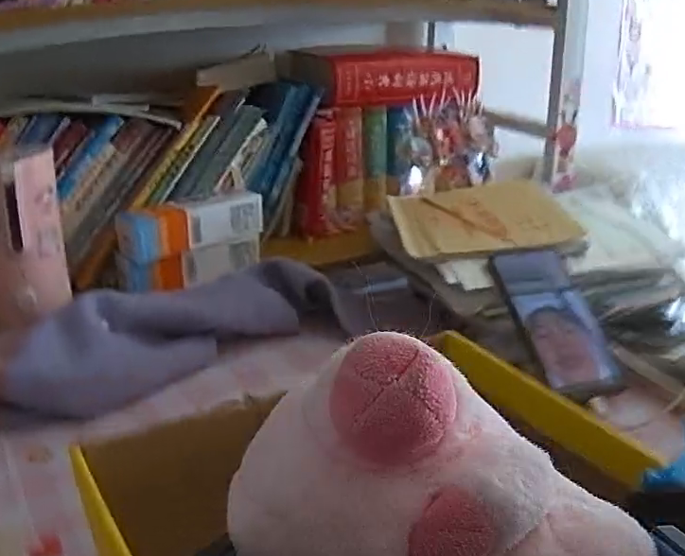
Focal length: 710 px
nearer the camera, the spot at x=28, y=374 or the spot at x=93, y=446: the spot at x=93, y=446
straight-line distance the spot at x=469, y=304 to the spot at x=28, y=374: 38.3 centimeters
the spot at x=469, y=304 depth: 62.9 centimeters
the spot at x=198, y=95 observed depth: 72.3 centimeters
